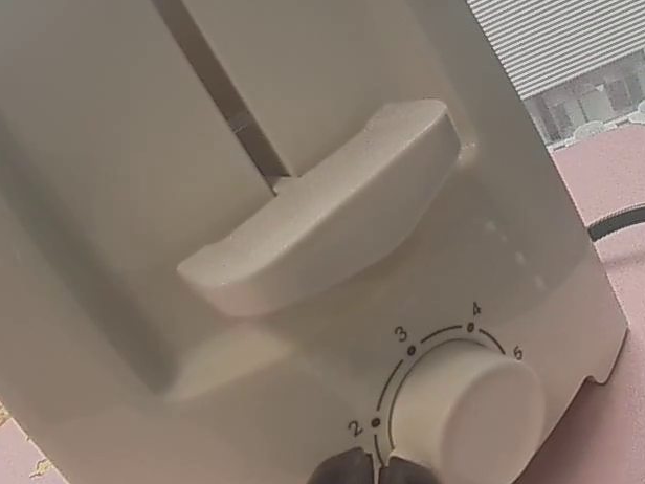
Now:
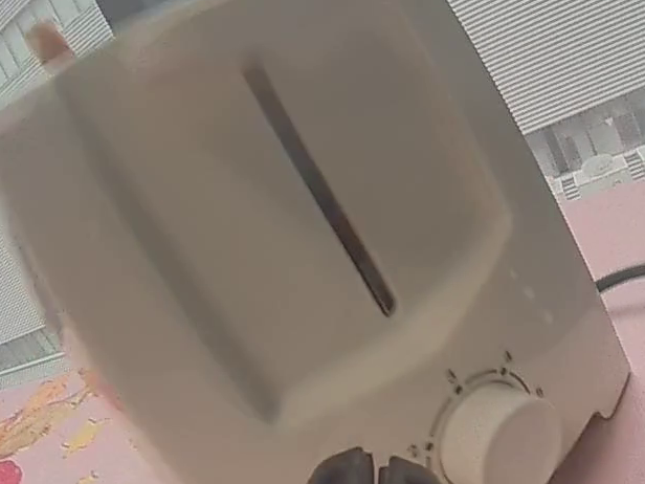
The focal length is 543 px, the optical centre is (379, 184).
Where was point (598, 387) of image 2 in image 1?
[591, 348]
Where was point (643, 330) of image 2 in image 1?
[643, 282]
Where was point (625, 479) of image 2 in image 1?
[625, 453]
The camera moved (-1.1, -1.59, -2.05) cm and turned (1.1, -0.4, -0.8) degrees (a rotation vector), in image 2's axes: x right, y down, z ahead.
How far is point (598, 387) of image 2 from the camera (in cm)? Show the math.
Match in image 1: (591, 348)
Lens distortion: too large to triangulate
Estimated depth: about 15.3 cm
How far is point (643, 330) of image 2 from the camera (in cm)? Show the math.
Match in image 1: (643, 282)
Lens distortion: too large to triangulate
Estimated depth: about 18.4 cm
